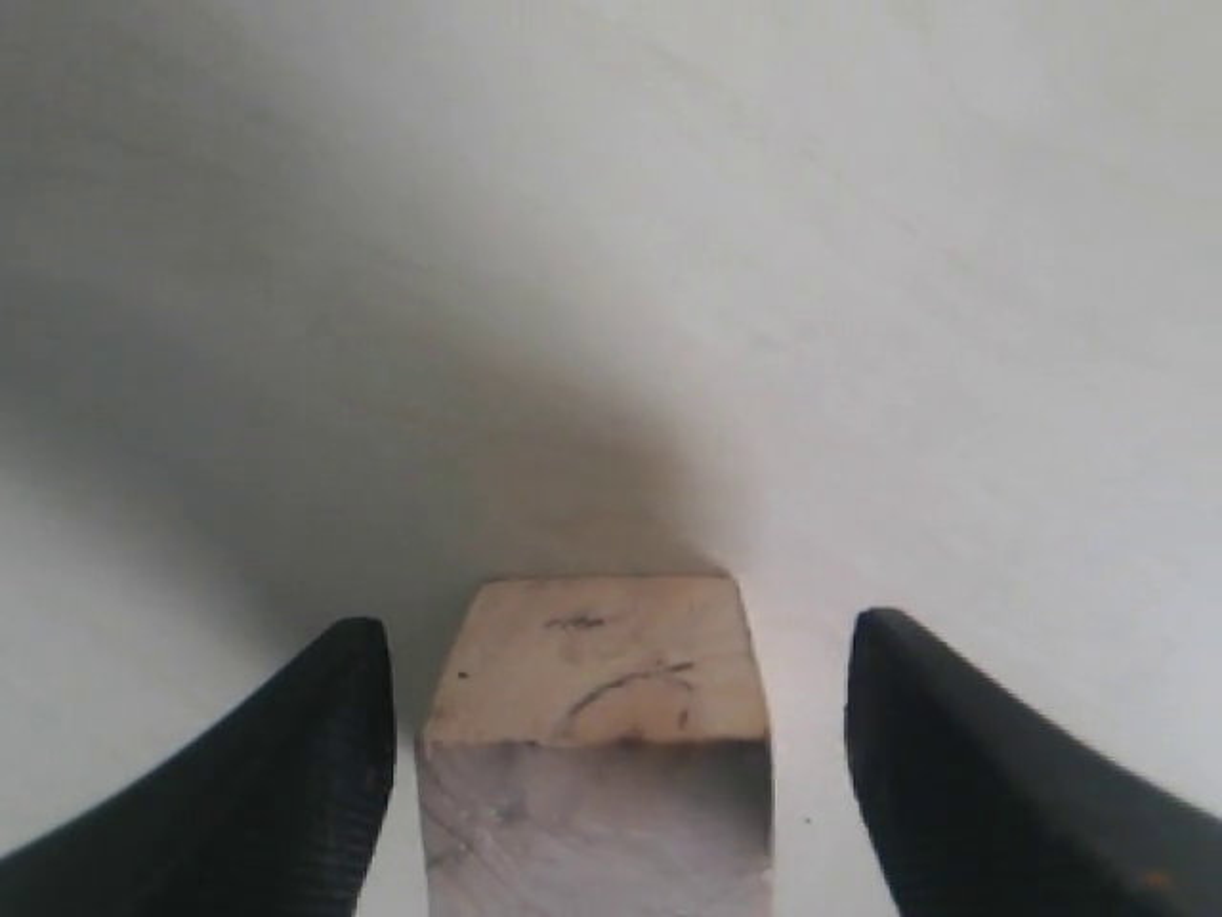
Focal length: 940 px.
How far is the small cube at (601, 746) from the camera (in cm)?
10.2
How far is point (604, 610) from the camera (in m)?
0.131
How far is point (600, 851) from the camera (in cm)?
10.6
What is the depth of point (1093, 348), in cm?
12.9
